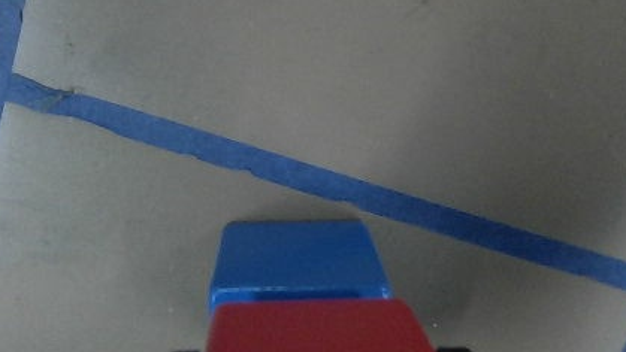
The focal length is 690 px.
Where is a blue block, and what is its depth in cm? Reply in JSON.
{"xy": [268, 260], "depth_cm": 20.4}
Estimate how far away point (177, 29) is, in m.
0.219
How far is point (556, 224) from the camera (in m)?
0.234
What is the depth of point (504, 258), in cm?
23.7
